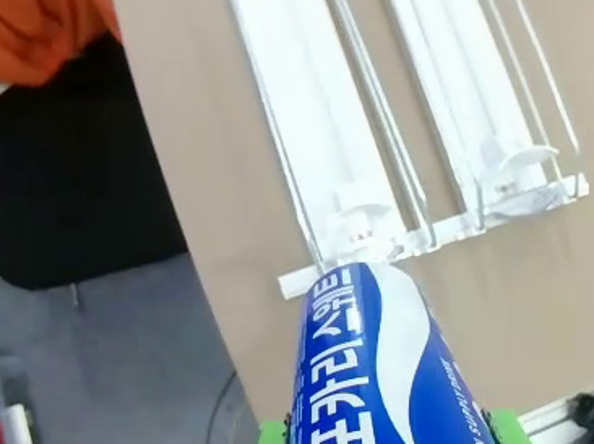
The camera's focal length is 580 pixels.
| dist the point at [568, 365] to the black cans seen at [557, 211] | Not found |
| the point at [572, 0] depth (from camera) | 17.1 in |
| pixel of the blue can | [385, 431] |
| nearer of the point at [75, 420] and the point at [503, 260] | The point at [503, 260] |
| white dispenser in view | Yes |
